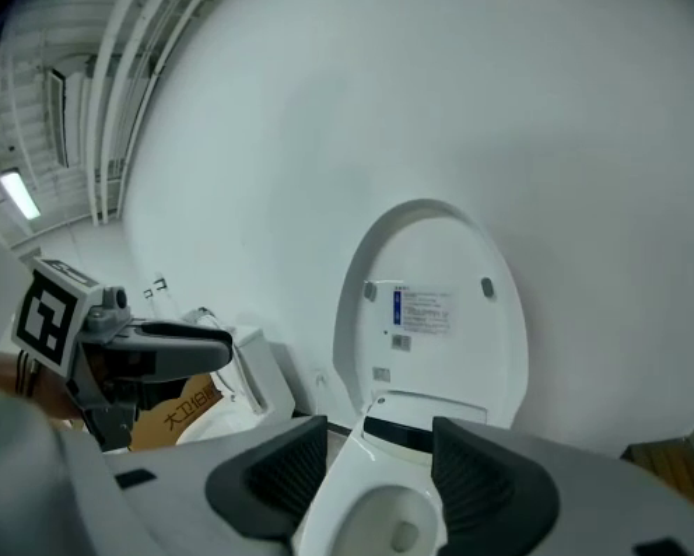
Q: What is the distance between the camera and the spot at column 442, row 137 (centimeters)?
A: Roughly 39.0cm.
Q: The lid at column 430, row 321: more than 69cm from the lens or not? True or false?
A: False.
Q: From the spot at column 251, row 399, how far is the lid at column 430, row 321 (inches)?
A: Roughly 29.5in.
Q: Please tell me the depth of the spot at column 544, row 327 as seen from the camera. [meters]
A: Roughly 0.356m.
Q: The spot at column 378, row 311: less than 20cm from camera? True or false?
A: False.
